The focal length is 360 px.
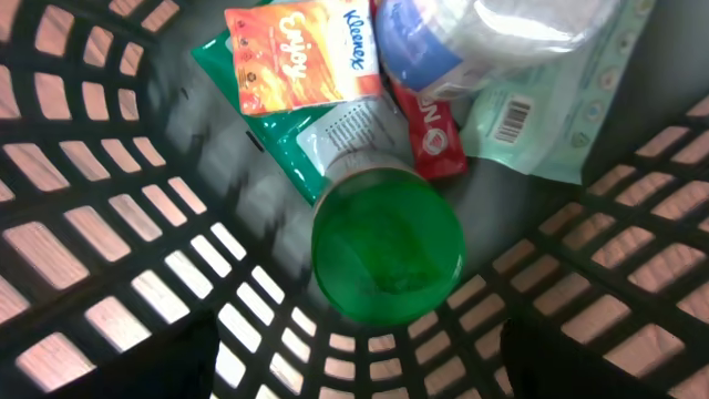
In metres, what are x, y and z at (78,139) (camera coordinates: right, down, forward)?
(-0.127, -0.027, 0.162)

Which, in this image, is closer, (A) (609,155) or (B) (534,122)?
(B) (534,122)

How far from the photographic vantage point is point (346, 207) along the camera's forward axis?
0.15 metres

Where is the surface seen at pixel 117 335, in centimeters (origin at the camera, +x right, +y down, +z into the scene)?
(-8.2, 4.7, 12.2)

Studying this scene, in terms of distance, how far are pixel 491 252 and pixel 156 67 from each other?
23.6 cm

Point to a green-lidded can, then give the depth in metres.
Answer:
(387, 246), 0.150 metres

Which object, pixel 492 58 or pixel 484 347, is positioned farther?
pixel 484 347

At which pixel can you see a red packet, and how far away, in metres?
(435, 132), 0.208 metres

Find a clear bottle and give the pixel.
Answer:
(521, 27)

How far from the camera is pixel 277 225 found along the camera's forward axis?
23.7 centimetres

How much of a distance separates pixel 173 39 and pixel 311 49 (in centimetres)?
9.0

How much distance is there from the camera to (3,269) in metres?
0.11

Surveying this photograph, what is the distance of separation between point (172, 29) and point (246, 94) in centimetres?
6.8

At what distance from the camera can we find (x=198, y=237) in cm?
19.3

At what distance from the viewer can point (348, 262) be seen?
0.495 feet

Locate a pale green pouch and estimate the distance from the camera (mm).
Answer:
(544, 111), 206 mm

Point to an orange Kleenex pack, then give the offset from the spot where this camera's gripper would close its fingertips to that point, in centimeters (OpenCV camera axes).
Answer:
(305,55), offset (-2.5, -10.6, 8.6)

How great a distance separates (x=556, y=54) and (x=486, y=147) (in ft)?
0.30

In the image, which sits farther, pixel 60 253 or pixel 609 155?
pixel 609 155

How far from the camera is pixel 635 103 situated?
0.749ft

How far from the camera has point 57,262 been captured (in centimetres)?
12.1

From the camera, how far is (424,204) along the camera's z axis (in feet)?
0.49
